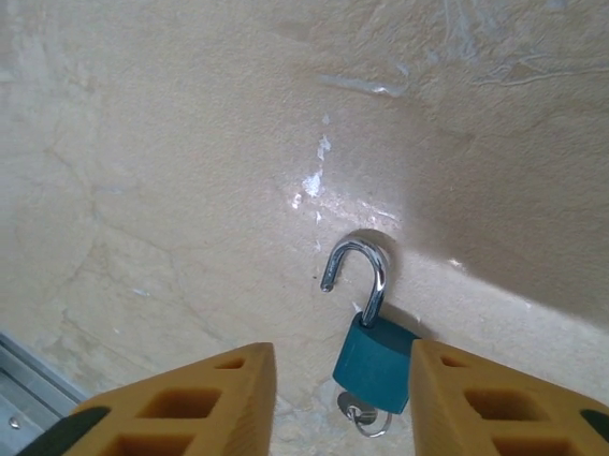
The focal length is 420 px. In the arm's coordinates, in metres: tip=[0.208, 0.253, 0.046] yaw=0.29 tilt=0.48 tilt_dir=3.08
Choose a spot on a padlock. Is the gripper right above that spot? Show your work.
Padlock: at (375, 363)
Where the gripper would land: (399, 290)
Gap right in the image ≈ -0.004 m
Gap up in the image ≈ -0.020 m
Image right, in the arm's axes = (cos(yaw), sin(yaw)) = (cos(0.29), sin(0.29)) = (0.958, 0.286)
Image up, in the arm's axes = (-sin(yaw), cos(yaw)) = (-0.286, 0.958)
Move = gap right × image right + gap up × image up = -0.004 × (0.958, 0.286) + (-0.020) × (-0.286, 0.958) = (0.002, -0.020) m
Goal = tip + move = (0.208, 0.253) + (0.002, -0.020) = (0.210, 0.233) m
Length of the move = √(0.002² + (-0.020)²) = 0.02010 m
Lined up (within 0.02 m)? 0.02010 ≥ 0.02, so no
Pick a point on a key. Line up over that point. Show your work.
Key: at (363, 416)
Where the gripper would land: (399, 290)
Gap right in the image ≈ -0.011 m
Gap up in the image ≈ -0.052 m
Image right, in the arm's axes = (cos(yaw), sin(yaw)) = (cos(0.29), sin(0.29)) = (0.958, 0.286)
Image up, in the arm's axes = (-sin(yaw), cos(yaw)) = (-0.286, 0.958)
Move = gap right × image right + gap up × image up = -0.011 × (0.958, 0.286) + (-0.052) × (-0.286, 0.958) = (0.004, -0.053) m
Goal = tip + move = (0.208, 0.253) + (0.004, -0.053) = (0.212, 0.200) m
Length of the move = √(0.004² + (-0.053)²) = 0.053 m
Lined up before the move (within 0.02 m)? 0.053 ≥ 0.02, so no
